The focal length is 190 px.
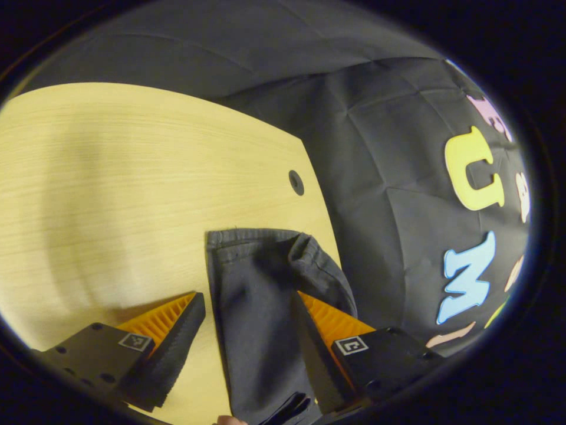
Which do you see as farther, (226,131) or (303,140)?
(303,140)

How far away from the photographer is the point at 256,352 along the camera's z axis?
0.15 metres

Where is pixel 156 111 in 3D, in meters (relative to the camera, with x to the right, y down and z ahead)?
(-0.135, -0.132, 0.145)

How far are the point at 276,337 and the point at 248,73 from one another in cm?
104.9

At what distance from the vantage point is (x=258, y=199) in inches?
10.06

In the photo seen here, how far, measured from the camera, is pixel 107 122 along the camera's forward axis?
0.305ft

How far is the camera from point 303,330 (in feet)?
0.32

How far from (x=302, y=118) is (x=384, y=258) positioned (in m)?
0.76

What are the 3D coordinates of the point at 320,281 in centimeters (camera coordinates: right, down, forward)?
(3.9, 7.6, 17.1)

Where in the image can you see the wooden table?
[108, 177]

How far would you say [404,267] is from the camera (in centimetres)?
52.3

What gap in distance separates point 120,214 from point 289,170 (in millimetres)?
325

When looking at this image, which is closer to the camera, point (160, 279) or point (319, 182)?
point (160, 279)

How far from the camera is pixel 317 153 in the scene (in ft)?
2.40

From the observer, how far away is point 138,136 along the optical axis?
0.405ft

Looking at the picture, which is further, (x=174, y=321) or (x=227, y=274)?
(x=227, y=274)

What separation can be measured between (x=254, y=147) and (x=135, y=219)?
237 millimetres

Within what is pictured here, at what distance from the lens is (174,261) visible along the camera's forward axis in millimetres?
130
